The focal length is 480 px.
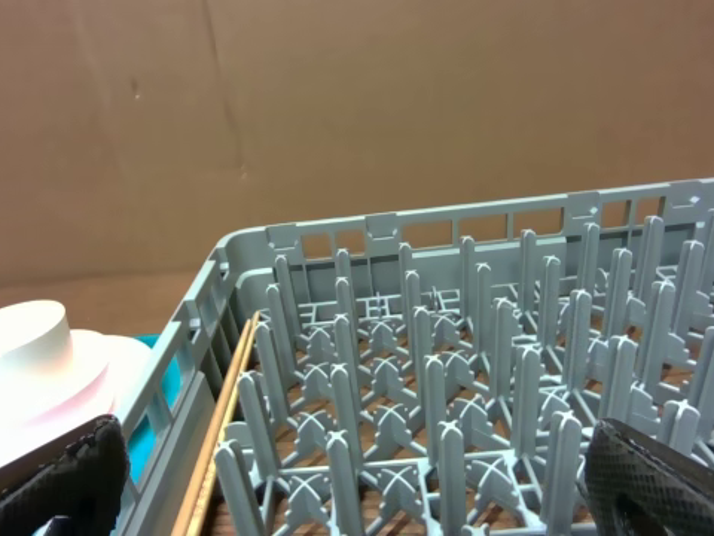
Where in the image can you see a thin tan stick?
[211, 439]

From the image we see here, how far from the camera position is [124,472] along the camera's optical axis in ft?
0.313

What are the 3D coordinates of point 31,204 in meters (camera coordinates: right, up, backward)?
(-0.414, 0.081, -0.606)

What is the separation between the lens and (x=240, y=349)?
1.333 feet

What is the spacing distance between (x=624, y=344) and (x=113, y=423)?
0.255 meters

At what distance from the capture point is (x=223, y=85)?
0.542 metres

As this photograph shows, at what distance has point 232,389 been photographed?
0.364 meters

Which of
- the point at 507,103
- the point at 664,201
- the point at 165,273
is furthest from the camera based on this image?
the point at 165,273

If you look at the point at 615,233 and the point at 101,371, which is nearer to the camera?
the point at 101,371

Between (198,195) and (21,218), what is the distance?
0.778 ft

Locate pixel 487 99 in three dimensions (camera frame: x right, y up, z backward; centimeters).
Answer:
(14.9, 19.3, -55.0)

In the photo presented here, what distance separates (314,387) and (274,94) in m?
0.348

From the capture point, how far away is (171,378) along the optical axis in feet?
1.055

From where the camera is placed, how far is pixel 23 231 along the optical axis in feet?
2.043

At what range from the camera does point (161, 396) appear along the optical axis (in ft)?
0.895

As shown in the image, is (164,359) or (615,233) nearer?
(164,359)

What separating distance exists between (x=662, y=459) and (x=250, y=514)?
0.212 metres

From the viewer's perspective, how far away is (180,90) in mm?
543
